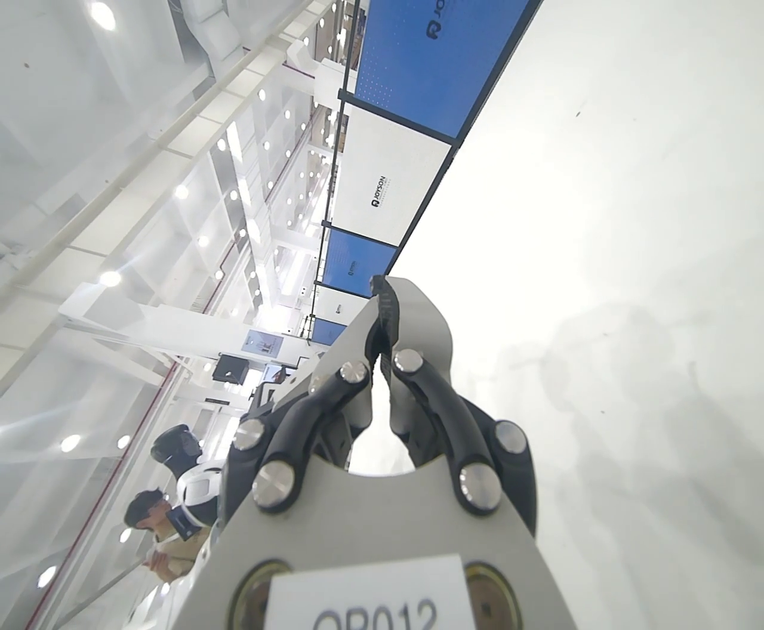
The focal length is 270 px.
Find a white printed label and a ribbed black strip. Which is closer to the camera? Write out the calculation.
White printed label: at (367, 590), depth ~ 4.7 cm
Ribbed black strip: at (386, 299), depth ~ 11.1 cm
Comparison: 4.7 < 11.1
Answer: white printed label
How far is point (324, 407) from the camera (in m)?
0.077
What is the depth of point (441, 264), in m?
0.367
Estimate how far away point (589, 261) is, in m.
0.143
